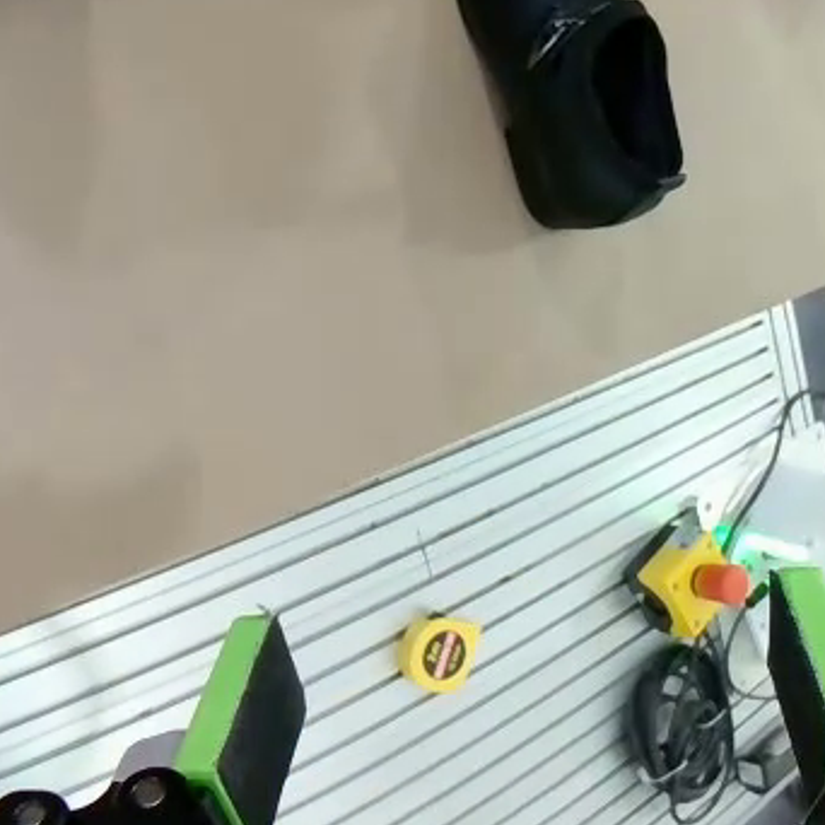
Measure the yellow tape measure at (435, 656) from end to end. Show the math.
True span ≈ 5.7 cm
Edges: (426, 688), (446, 618)
Span in the image = sqrt((446 - 426)^2 + (688 - 618)^2) = 73 px
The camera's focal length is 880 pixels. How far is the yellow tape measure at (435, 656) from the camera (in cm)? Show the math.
Depth = focal length * true span / span in the image = 880 * 5.7 / 73 = 68.7 cm
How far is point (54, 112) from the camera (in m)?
0.382
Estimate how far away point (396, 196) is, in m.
0.506
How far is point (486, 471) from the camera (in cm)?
71.3
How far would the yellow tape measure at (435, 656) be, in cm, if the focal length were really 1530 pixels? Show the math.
Depth = focal length * true span / span in the image = 1530 * 5.7 / 73 = 119.5 cm
